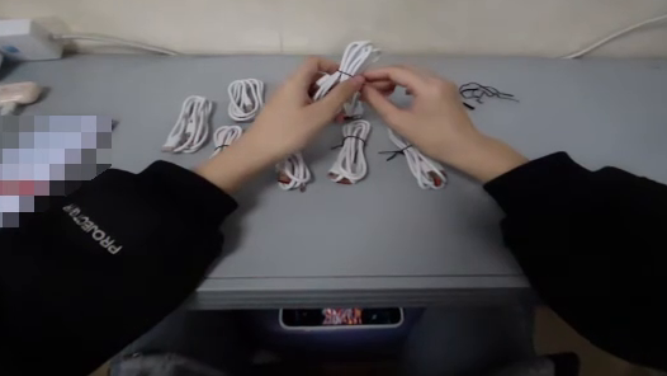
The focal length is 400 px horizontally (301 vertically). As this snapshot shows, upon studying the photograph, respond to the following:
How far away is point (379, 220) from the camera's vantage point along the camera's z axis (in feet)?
1.099

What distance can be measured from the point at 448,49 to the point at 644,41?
0.276 m

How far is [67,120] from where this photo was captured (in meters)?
0.375

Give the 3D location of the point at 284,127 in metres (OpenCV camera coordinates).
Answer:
(-0.036, -0.058, 0.288)

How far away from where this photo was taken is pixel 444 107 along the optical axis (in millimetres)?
285

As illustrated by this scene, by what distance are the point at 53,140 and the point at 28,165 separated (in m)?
0.034

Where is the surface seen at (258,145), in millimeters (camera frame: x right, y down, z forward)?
(-53, -40, 284)

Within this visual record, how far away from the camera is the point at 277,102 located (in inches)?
11.53

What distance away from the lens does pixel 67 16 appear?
46.9 cm

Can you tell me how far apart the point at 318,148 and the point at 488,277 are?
7.47 inches

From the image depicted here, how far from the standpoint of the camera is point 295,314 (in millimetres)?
570

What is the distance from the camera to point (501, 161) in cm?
29.0

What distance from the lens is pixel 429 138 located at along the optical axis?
0.299 m

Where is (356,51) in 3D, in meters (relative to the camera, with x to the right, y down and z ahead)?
(0.019, -0.147, 0.305)

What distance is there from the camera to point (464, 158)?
298 millimetres
